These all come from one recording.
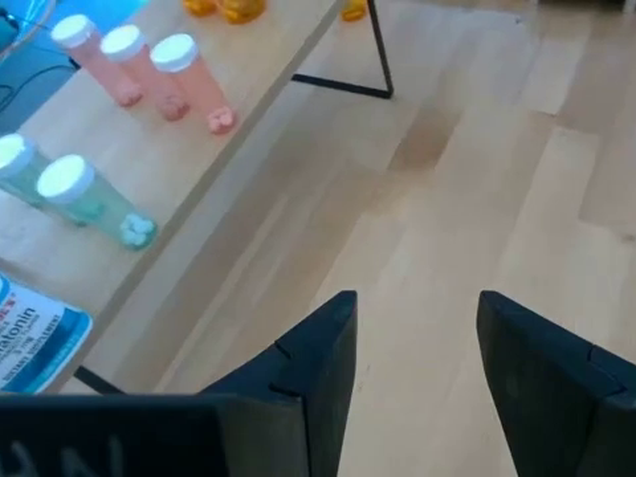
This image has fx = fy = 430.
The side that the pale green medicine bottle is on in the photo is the left.
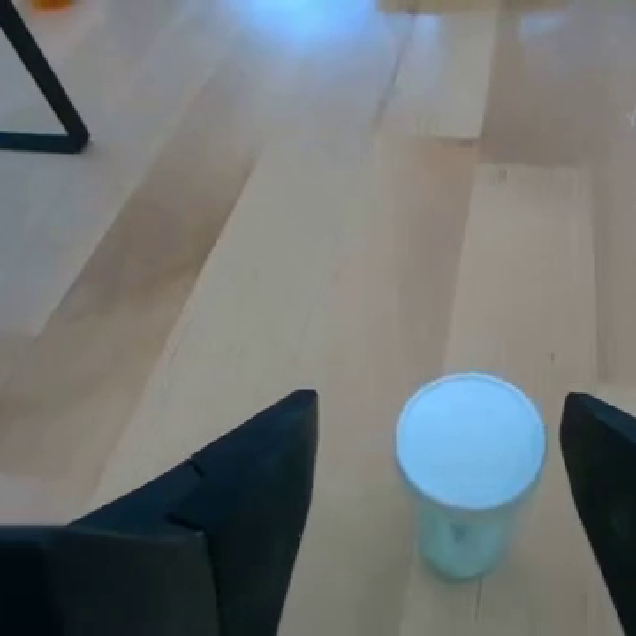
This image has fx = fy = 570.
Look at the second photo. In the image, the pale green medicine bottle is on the right.
